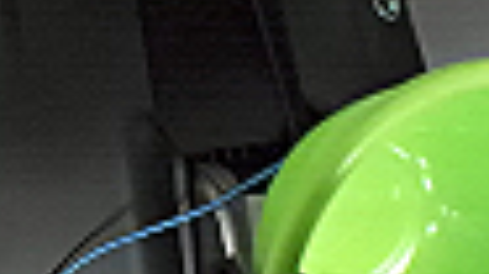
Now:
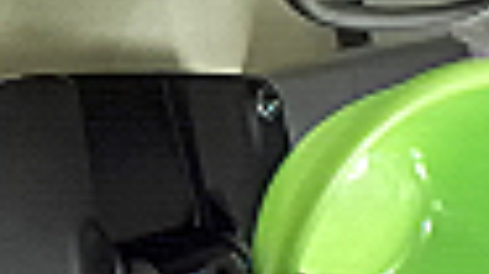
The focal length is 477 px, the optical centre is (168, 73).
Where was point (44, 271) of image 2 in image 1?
[81, 169]
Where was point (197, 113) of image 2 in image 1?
[290, 3]
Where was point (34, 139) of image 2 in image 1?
[72, 10]
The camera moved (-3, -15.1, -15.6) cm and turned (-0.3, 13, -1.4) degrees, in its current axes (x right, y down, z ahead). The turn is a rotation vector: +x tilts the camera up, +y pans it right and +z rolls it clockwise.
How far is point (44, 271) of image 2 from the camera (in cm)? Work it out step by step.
In image 1: (81, 169)
Lens distortion: small
Without the rotation = (81, 169) rotated by (0.3, -13, 1.4) degrees = (-40, 170)
Shift in y = 170 − 271 = -101 px
Pixels from centre = 170 − 73 = 97 px
Depth = (focal length × move down − pixels from centre × move ahead) ÷ shift = (477 × (-15.1) − 97 × (-15.6)) ÷ (-101) = (-7202.7 − (-1513.2)) ÷ (-101) = -5689.5 ÷ (-101) = 56.3 cm
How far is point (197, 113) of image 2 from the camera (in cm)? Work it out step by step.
In image 1: (290, 3)
Lens distortion: small
Without the rotation = (290, 3) rotated by (0.3, -13, 1.4) degrees = (181, 4)
Shift in y = 4 − 113 = -109 px
Pixels from centre = 4 − 73 = -69 px
Depth = (focal length × move down − pixels from centre × move ahead) ÷ shift = (477 × (-15.1) − (-69) × (-15.6)) ÷ (-109) = (-7202.7 − 1076.4) ÷ (-109) = -8279.1 ÷ (-109) = 76.0 cm
